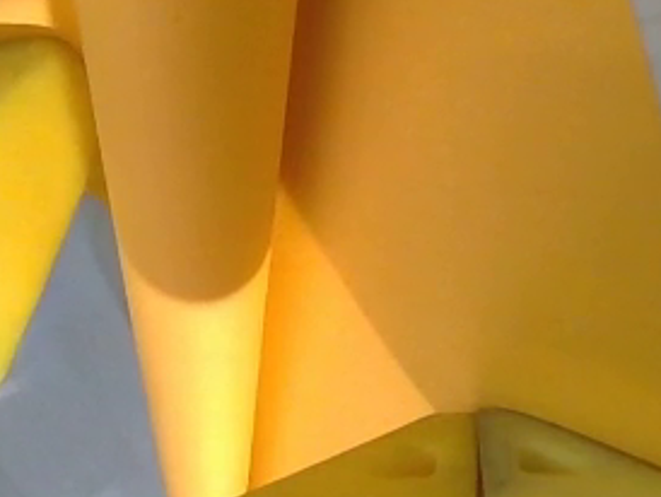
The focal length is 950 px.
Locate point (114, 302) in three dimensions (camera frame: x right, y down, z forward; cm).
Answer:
(-3.5, 0.8, 16.5)

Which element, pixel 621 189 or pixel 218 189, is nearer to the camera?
pixel 621 189

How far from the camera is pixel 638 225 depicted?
0.067 m

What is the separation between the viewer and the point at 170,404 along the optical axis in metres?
0.123

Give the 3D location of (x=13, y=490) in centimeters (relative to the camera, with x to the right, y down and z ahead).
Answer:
(-9.4, 7.1, 31.2)

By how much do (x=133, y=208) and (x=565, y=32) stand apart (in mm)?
53

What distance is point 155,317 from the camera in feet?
0.367

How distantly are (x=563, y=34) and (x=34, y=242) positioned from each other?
7.5 cm

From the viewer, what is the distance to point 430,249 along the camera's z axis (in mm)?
88

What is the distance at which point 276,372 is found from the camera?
126 mm

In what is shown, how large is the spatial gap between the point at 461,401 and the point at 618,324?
0.086 feet

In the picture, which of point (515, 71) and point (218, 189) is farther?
point (218, 189)

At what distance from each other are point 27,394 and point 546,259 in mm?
192

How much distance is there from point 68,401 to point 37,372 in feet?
0.044

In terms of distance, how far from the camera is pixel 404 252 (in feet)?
0.299

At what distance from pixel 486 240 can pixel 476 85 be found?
0.014 meters

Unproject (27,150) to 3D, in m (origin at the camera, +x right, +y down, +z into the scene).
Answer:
(-0.034, -0.011, 0.113)

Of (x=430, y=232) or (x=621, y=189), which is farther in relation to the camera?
(x=430, y=232)

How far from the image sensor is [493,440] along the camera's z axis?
84 millimetres

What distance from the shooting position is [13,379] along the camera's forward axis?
9.77 inches

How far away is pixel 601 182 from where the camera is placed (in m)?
0.068
